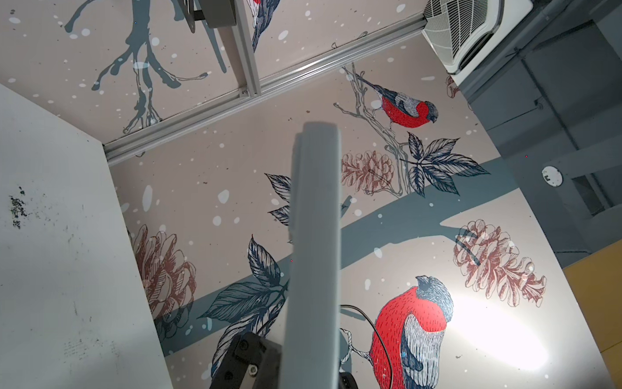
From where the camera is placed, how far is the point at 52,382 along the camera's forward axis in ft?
1.184

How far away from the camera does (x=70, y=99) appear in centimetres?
57.5

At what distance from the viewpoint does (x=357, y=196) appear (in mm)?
772

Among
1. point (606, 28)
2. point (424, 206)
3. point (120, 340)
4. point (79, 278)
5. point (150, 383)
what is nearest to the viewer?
point (79, 278)

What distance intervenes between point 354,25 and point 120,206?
768 millimetres

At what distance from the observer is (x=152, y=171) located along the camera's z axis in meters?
0.775

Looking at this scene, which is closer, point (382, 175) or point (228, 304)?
point (228, 304)

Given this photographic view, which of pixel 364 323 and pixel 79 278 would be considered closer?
pixel 79 278

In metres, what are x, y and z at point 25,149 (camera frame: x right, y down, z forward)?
(-0.470, -0.070, 0.457)

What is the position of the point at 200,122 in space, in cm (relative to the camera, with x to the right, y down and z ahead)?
(-30.7, -18.7, 79.9)

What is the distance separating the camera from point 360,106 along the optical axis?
829 millimetres

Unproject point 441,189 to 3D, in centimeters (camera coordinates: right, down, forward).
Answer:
(33.3, -1.4, 77.9)

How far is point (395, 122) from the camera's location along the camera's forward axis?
2.683 feet

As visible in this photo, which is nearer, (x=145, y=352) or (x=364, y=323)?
(x=145, y=352)

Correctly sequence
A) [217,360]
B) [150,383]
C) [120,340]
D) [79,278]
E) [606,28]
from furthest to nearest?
[606,28] > [217,360] > [150,383] > [120,340] > [79,278]

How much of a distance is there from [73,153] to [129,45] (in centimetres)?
24.0

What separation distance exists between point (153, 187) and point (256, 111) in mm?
339

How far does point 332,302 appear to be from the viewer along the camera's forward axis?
0.213ft

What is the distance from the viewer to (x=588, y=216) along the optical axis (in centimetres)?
209.4

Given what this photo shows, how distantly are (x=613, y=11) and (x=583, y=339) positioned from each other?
181.2 cm

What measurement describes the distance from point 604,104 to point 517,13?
1.190m

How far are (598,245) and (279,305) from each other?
2159mm

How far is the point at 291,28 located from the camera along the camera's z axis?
0.694 m
